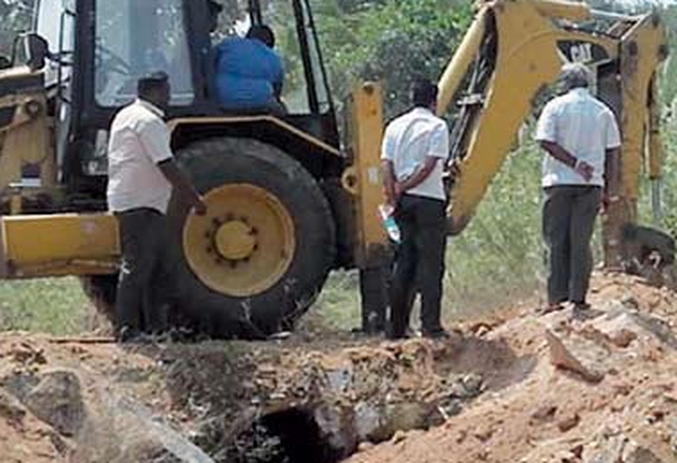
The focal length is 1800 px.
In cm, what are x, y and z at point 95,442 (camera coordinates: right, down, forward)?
(-100, 87, 736)

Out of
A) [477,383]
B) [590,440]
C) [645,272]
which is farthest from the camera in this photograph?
[645,272]

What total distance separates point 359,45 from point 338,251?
14014 mm

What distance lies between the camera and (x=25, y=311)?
15.7 m

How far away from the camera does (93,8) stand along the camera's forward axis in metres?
10.2

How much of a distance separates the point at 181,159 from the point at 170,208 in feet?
1.20

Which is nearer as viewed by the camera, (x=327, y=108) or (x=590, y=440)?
(x=590, y=440)

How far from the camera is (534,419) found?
862cm

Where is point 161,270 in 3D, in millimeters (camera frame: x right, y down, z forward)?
(-996, 222, 10096)

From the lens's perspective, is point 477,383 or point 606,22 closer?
point 477,383

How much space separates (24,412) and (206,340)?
2.15 m

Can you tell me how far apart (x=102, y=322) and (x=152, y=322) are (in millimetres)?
1773

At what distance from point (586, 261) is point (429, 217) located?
901 millimetres

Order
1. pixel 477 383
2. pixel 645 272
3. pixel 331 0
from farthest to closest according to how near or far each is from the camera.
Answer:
pixel 331 0, pixel 645 272, pixel 477 383

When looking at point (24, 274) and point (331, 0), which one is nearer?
point (24, 274)

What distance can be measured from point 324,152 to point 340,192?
0.84ft

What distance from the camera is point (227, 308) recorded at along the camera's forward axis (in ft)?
33.8

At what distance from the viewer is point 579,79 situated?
10142mm

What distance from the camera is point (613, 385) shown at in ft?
28.3

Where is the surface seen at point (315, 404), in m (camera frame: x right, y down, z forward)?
(-0.12, 0.91, 9.52)

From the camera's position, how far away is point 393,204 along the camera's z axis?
32.7 ft

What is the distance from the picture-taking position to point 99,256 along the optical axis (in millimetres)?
10193

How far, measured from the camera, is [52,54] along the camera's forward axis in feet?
35.0
